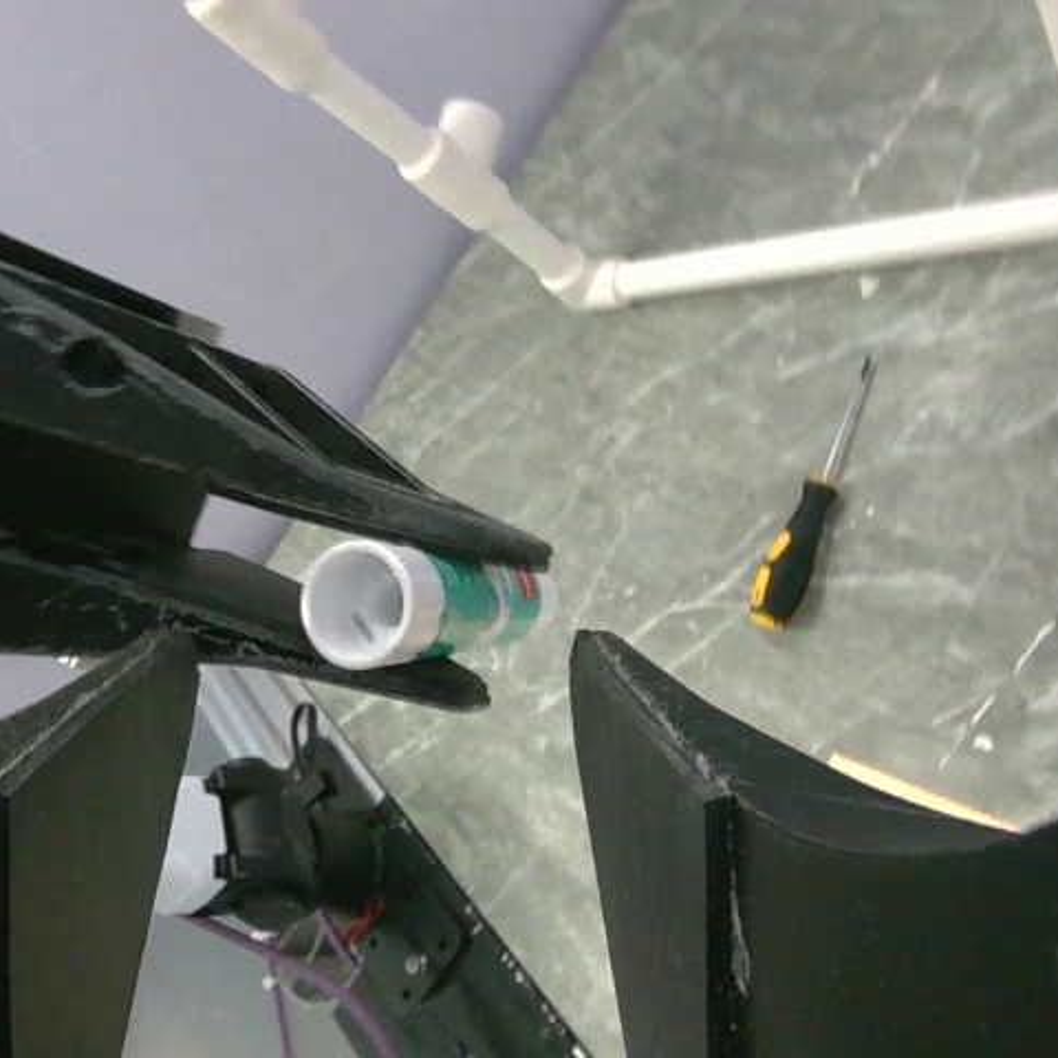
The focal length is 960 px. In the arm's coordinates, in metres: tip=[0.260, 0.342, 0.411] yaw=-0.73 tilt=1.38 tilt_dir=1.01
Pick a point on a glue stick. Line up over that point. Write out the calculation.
Glue stick: pixel (400, 605)
Where the gripper would land: (383, 644)
Offset right in the picture ~ 0.002 m
Offset up in the picture ~ 0.006 m
Picture right, in the arm's axes = (cos(yaw), sin(yaw)) = (cos(-0.73), sin(-0.73)) = (0.745, -0.667)
Picture up, in the arm's axes = (-sin(yaw), cos(yaw)) = (0.667, 0.745)
Move = offset right * picture right + offset up * picture up = 0.002 * (0.745, -0.667) + 0.006 * (0.667, 0.745) = (0.005, 0.003) m
Goal = tip + move = (0.260, 0.342) + (0.005, 0.003) = (0.265, 0.345) m
Length of the move = sqrt(0.005**2 + 0.003**2) = 0.006 m
Lined up before the move (within 0.02 m)? 0.006 < 0.02, so yes
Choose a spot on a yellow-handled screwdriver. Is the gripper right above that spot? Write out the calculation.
Yellow-handled screwdriver: pixel (783, 578)
Where the gripper would land: (383, 644)
Offset right in the picture ~ -0.067 m, after correcting for the viewing angle (in raw pixels, the point is right of the landing spot)
Offset up in the picture ~ 0.144 m
Picture right, in the arm's axes = (cos(yaw), sin(yaw)) = (cos(-0.73), sin(-0.73)) = (0.745, -0.667)
Picture up, in the arm's axes = (-sin(yaw), cos(yaw)) = (0.667, 0.745)
Move = offset right * picture right + offset up * picture up = -0.067 * (0.745, -0.667) + 0.144 * (0.667, 0.745) = (0.046, 0.152) m
Goal = tip + move = (0.260, 0.342) + (0.046, 0.152) = (0.306, 0.494) m
Length of the move = sqrt(0.046**2 + 0.152**2) = 0.159 m
Lined up (within 0.02 m)? 0.159 >= 0.02, so no
